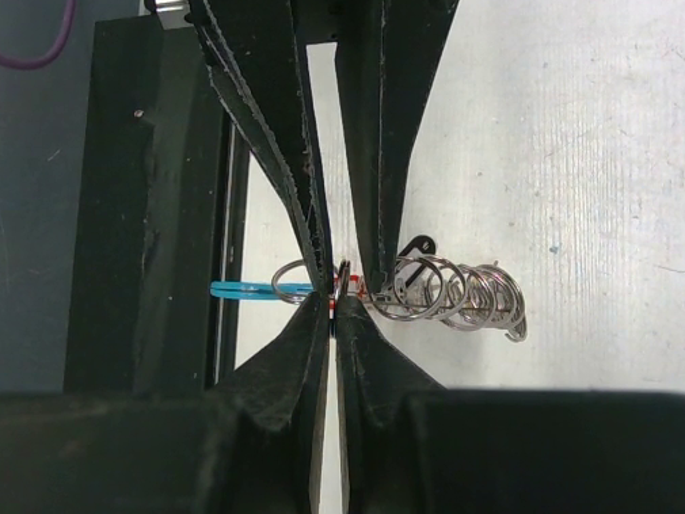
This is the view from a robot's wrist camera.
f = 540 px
Input: What's the z-distance of point <122, 84> from the camera? (in mm)
Output: I'd say 448 mm.
Input: Give the depth of point <647, 92> relative to the camera. (in mm)
Output: The camera is 331 mm from point <647, 92>.
Input: Is point <631, 99> more than 540 mm from where the picture was taken?
Output: nope
Input: What is the distance between the camera and point <27, 216>? (in mm)
Output: About 472 mm from the camera.
